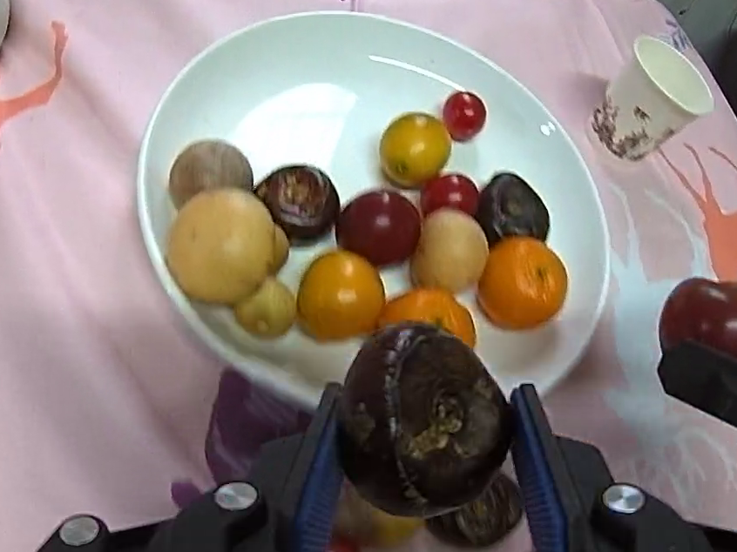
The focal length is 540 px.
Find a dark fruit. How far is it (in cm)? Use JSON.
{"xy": [420, 408], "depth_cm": 10.1}
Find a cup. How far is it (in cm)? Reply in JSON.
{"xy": [657, 94], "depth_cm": 32.1}
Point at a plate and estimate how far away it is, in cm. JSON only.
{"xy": [299, 86], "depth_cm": 29.8}
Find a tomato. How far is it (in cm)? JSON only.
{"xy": [730, 318], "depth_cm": 14.5}
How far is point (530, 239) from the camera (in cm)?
26.5
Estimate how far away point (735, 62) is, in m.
1.171
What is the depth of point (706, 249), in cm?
37.5
